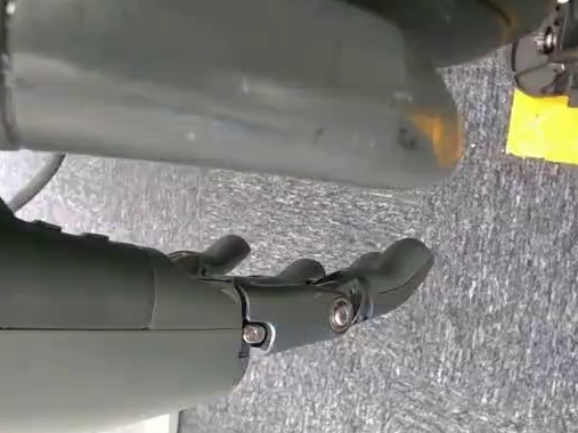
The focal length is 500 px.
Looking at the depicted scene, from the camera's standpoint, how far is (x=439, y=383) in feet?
2.397

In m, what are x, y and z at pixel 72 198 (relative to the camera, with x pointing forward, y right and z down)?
(1.604, -0.701, -0.058)

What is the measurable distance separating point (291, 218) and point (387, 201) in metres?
0.215

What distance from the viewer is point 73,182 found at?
1590mm

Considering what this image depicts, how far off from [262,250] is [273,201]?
0.102m

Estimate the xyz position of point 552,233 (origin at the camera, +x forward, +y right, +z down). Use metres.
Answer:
(0.606, 0.327, 0.020)

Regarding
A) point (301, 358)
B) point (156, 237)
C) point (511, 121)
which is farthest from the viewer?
point (156, 237)

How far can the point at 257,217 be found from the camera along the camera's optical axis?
3.257 ft

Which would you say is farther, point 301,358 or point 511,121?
point 301,358

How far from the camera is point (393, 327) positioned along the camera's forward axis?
0.781 meters

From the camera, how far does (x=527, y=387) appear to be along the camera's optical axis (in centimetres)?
64.2

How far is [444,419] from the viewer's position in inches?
28.65

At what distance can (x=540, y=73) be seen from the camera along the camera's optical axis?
58.8 centimetres

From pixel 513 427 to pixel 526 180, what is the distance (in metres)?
0.329

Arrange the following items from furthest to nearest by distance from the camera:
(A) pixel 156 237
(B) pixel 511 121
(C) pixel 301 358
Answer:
(A) pixel 156 237, (C) pixel 301 358, (B) pixel 511 121

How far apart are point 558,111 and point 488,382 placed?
0.371 m

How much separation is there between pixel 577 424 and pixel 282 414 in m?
0.527

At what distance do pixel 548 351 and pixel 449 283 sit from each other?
152mm

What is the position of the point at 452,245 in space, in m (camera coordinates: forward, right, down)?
(0.704, 0.233, 0.041)

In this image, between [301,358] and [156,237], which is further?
[156,237]

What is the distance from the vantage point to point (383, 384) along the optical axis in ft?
2.624

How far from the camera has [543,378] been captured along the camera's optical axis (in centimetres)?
62.6
